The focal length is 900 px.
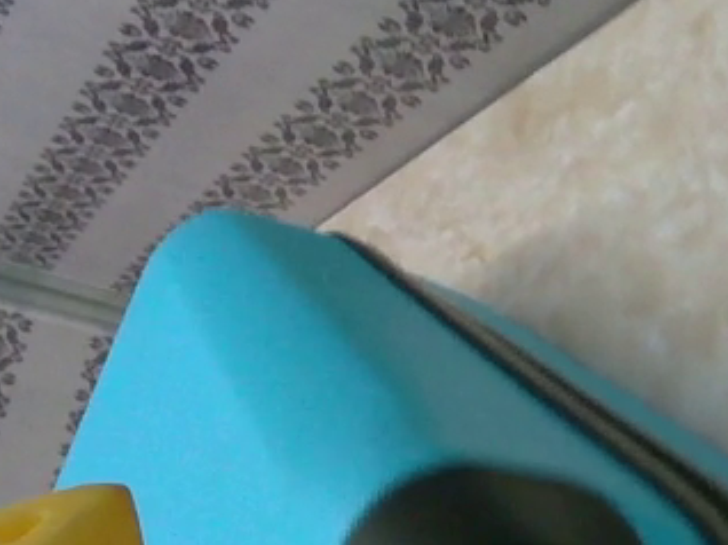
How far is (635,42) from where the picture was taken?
499 millimetres

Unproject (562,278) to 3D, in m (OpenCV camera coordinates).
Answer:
(0.111, 0.003, 0.501)

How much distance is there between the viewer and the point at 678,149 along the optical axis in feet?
1.46

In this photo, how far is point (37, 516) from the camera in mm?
87

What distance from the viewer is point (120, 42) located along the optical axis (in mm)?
627

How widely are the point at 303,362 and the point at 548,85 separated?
1.129 feet

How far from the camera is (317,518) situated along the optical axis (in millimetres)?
225

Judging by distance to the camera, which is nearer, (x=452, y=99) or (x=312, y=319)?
(x=312, y=319)

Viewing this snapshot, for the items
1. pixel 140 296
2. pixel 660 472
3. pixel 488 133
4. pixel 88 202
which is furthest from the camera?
pixel 88 202

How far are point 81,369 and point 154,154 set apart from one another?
36.7cm

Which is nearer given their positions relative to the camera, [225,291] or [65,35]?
[225,291]

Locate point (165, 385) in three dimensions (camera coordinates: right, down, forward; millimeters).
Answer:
(-75, 43, 363)

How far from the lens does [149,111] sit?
0.70 metres

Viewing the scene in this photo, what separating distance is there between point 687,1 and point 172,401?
1.103 feet

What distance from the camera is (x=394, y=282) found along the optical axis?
1.316 ft

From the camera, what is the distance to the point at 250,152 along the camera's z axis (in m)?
0.74

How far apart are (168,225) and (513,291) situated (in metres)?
0.45

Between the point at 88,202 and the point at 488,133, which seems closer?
the point at 488,133

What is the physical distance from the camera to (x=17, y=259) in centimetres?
99.5

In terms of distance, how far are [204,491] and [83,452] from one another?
17.1 centimetres

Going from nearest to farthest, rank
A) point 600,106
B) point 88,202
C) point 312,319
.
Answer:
point 312,319, point 600,106, point 88,202

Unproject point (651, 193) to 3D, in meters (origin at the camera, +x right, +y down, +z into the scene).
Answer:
(0.149, -0.041, 0.454)

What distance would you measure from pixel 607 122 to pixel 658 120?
1.64 inches
